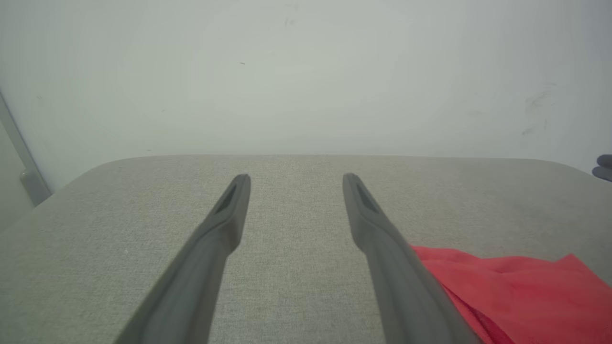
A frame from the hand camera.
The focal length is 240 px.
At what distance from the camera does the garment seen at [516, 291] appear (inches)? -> 8.1 inches.
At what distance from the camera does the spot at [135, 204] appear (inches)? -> 12.7 inches.
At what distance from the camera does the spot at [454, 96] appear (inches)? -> 24.8 inches.
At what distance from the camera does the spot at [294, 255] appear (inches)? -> 10.0 inches.
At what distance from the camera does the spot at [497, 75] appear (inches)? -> 24.0 inches.
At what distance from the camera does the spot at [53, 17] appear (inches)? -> 19.0 inches.
